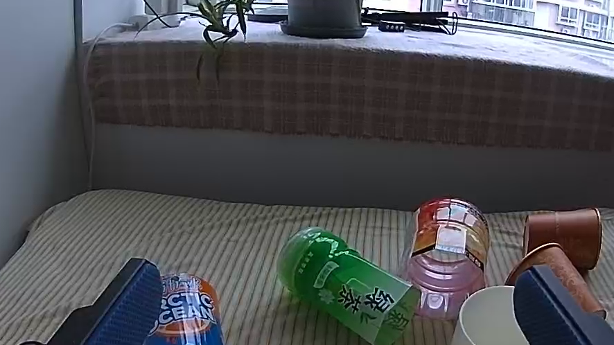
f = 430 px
Would moving the pink bottle at (447, 264) rightward in the camera view bring it horizontally closer to the green bottle at (346, 296)?
1: no 2: yes
1
Moving leftward in the image from the pink bottle at (447, 264), is the gripper heading away from or toward the green bottle at (346, 296)?
1: toward 2: away from
1
